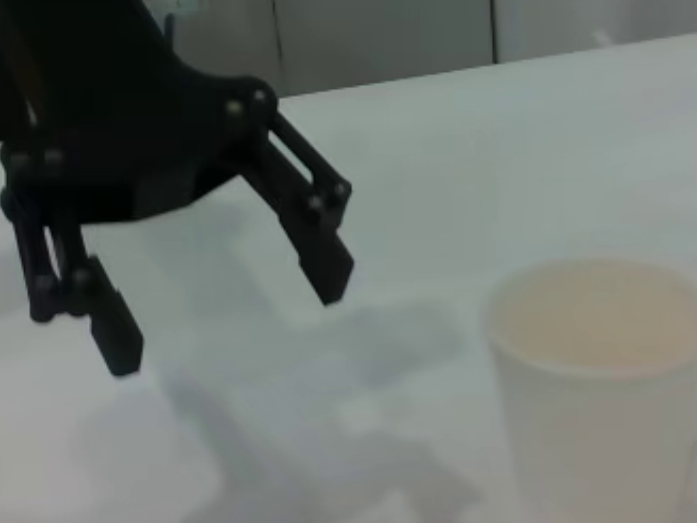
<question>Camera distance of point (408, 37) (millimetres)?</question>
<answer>About 2030 millimetres.</answer>
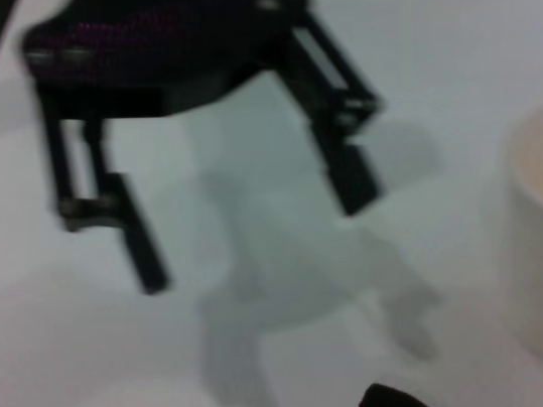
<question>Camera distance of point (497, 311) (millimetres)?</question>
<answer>About 268 millimetres.</answer>
